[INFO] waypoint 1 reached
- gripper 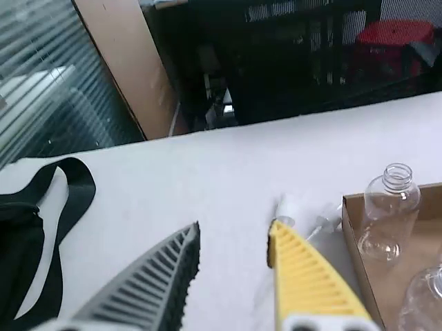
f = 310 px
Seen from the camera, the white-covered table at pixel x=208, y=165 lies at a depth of 16 inches.
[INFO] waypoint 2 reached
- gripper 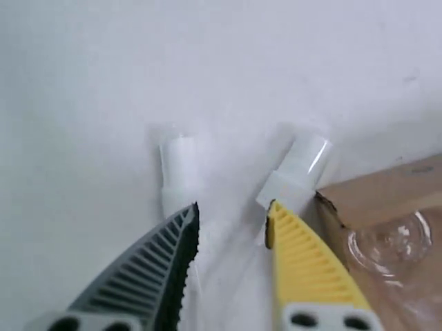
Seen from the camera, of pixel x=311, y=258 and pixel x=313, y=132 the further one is pixel x=313, y=132.
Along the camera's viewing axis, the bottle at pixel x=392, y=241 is 6 inches out.
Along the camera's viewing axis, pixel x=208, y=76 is 6 inches out.
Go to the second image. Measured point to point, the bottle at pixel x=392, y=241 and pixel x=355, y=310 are 3 inches apart.
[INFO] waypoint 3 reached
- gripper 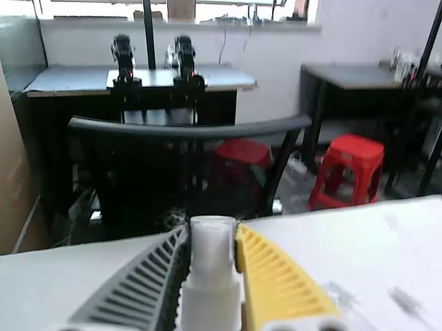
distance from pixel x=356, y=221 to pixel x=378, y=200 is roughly 56 inches
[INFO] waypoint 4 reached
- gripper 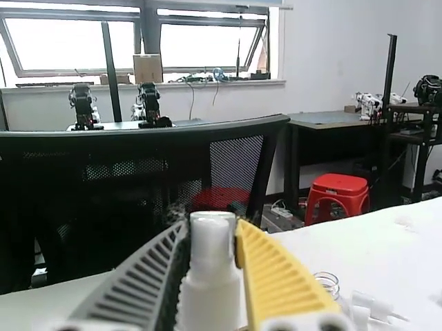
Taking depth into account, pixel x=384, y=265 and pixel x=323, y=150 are 71 inches apart.
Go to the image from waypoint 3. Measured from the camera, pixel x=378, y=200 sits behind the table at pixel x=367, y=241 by 51 inches.
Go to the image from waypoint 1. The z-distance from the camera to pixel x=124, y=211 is 15 inches.
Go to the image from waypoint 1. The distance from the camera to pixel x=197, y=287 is 12 inches.
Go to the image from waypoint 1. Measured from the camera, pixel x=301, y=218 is 13 inches away.
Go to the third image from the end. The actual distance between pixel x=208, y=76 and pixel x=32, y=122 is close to 3 inches.
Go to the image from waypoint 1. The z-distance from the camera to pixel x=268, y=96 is 27 inches.
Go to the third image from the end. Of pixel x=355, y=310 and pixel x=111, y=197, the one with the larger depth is pixel x=111, y=197.
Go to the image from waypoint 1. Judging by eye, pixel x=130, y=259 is 13 inches from the camera.
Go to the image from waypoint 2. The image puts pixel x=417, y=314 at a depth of 6 inches.
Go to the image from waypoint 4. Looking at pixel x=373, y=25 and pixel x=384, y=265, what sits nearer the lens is pixel x=384, y=265.
